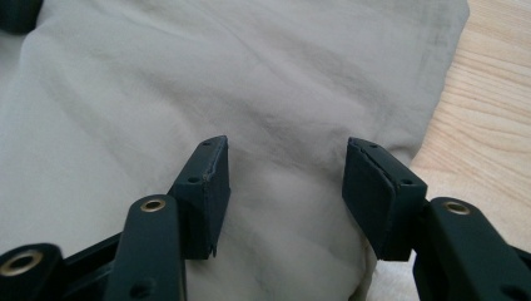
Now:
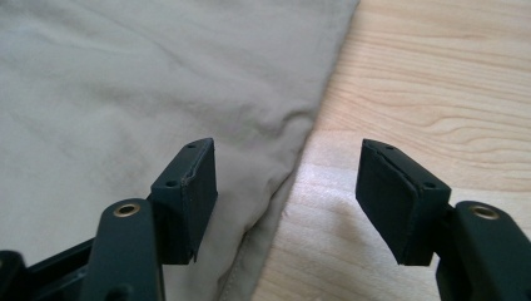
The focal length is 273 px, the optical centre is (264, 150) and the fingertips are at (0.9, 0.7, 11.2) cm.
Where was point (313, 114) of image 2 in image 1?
[415, 150]
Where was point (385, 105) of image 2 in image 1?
[490, 147]
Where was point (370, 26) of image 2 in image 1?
[469, 46]
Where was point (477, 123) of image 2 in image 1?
out of view
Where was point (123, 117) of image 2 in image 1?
[180, 119]
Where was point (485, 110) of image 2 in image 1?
out of view
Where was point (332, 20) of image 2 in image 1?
[439, 35]
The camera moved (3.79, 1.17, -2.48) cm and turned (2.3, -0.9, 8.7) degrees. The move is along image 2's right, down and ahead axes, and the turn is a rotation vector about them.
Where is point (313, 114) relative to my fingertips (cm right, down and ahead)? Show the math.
In image 1: (415, 150)
Lens distortion: small
Without the rotation = (415, 150) rotated by (-2.3, 0.9, -8.7) degrees = (420, 138)
Disparity in x = 420 - 313 = 107 px
Pixels from centre = 420 - 264 = 156 px
Depth = (focal length * move right - pixels from centre * move ahead) / disparity = (273 * 3.79 - 156 * (-2.48)) / 107 = (1034.67 - (-386.88)) / 107 = 1421.55 / 107 = 13.3 cm
Right of the camera = (x - centre x) * depth / focal length = (313 - 264) * 13.3 / 273 = 2.4 cm
Down from the camera = (y - centre y) * depth / focal length = (114 - 150) * 13.3 / 273 = -1.8 cm
Offset = (right, down, depth) - fingertips = (2.4, -1.8, 13.3) - (0.9, 0.7, 11.2) = (1.5, -2.5, 2.1) cm
If I closed now, would that point be between the fingertips? no
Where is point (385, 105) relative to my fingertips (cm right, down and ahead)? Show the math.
In image 1: (490, 147)
Lens distortion: small
Without the rotation = (490, 147) rotated by (-2.3, 0.9, -8.7) degrees = (495, 123)
Disparity in x = 495 - 385 = 110 px
Pixels from centre = 495 - 264 = 231 px
Depth = (focal length * move right - pixels from centre * move ahead) / disparity = (273 * 3.79 - 231 * (-2.48)) / 110 = (1034.67 - (-572.88)) / 110 = 1607.55 / 110 = 14.6 cm
Right of the camera = (x - centre x) * depth / focal length = (385 - 264) * 14.6 / 273 = 6.5 cm
Down from the camera = (y - centre y) * depth / focal length = (105 - 150) * 14.6 / 273 = -2.4 cm
Offset = (right, down, depth) - fingertips = (6.5, -2.4, 14.6) - (0.9, 0.7, 11.2) = (5.6, -3.1, 3.4) cm
If I closed now, would that point be between the fingertips? no
